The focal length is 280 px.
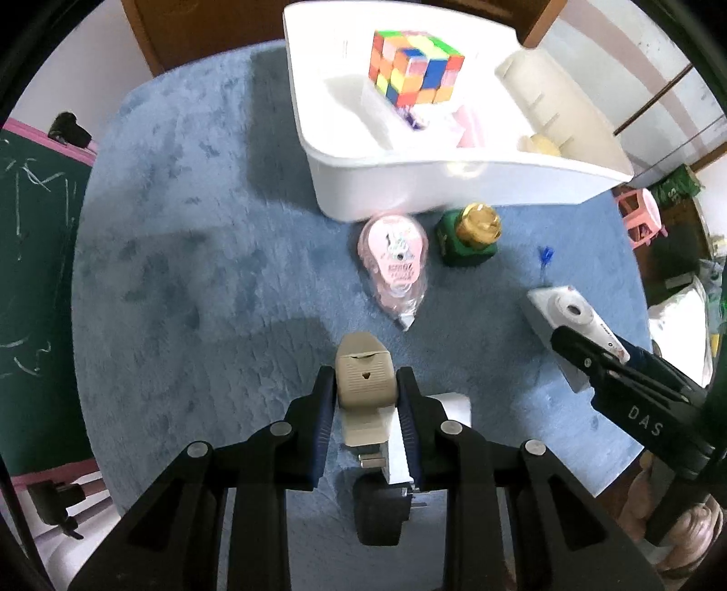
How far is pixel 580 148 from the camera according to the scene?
22.3cm

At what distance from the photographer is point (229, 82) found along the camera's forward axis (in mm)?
197

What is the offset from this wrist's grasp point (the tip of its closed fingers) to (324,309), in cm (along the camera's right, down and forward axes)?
(-2.4, -3.1, 4.1)

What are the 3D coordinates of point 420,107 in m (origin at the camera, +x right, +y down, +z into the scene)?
(0.049, -0.169, 0.194)

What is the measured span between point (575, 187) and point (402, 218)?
0.585ft

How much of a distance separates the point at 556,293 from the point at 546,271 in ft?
0.11

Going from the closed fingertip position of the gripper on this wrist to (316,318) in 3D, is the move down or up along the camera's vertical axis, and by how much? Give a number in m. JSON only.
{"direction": "up", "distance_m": 0.026}

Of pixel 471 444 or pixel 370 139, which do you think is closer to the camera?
pixel 471 444

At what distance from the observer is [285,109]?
19.6cm

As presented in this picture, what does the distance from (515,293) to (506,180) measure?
0.09 meters

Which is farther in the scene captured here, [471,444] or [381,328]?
[381,328]

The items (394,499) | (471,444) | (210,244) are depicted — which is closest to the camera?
(471,444)

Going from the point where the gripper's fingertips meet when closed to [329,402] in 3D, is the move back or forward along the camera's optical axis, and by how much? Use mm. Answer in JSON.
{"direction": "back", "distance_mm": 29}

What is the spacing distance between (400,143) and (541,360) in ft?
0.68

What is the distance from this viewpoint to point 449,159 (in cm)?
12.6

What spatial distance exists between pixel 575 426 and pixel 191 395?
1.013 feet

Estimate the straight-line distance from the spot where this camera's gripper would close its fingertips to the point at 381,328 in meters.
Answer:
0.05

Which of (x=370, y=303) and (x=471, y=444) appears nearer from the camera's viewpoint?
(x=471, y=444)

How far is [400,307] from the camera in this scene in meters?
0.18

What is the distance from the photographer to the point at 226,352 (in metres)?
0.16

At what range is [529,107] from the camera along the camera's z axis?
24.5cm

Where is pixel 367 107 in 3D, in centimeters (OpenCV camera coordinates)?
(0.3, -17.5, 20.6)

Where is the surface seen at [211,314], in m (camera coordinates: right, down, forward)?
(-0.099, 0.007, 0.162)

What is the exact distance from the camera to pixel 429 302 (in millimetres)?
181

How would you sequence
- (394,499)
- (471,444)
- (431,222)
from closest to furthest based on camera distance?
(471,444) → (394,499) → (431,222)

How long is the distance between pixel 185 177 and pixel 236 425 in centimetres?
19.1

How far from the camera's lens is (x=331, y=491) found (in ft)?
0.50
